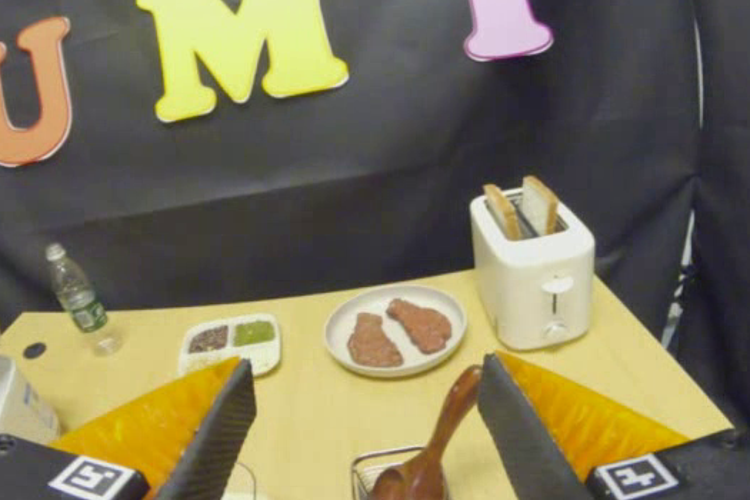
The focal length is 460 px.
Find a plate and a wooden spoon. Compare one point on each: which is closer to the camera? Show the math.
Plate: pixel (375, 300), depth ≈ 69.3 cm
Wooden spoon: pixel (412, 486), depth ≈ 28.1 cm
Compare the depths: 28.1 < 69.3
Closer to the camera: wooden spoon
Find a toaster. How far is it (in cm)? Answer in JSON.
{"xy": [533, 272], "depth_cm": 49.4}
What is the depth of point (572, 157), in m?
0.854
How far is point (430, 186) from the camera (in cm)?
84.4
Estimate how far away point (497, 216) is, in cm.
59.7
